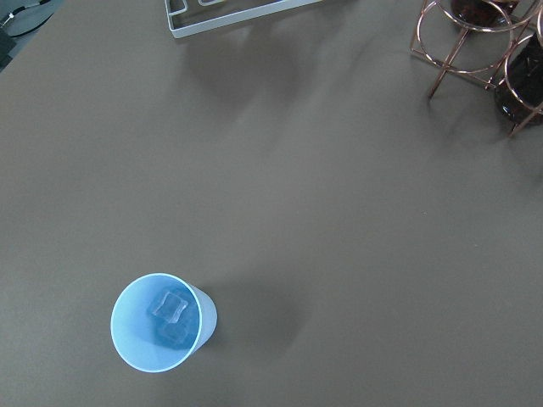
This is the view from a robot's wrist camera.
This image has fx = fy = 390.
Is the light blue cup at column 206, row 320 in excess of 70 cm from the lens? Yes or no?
no
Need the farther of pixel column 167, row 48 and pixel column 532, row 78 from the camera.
pixel column 167, row 48
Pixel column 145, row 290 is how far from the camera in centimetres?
35.2 cm
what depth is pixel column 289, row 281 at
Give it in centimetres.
39.0 cm
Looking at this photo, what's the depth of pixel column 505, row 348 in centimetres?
34.9 cm
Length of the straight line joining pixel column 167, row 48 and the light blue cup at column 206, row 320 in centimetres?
33.1 cm
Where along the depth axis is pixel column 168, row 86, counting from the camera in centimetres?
46.7 cm
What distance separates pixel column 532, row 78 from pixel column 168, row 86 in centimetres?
37.1 cm
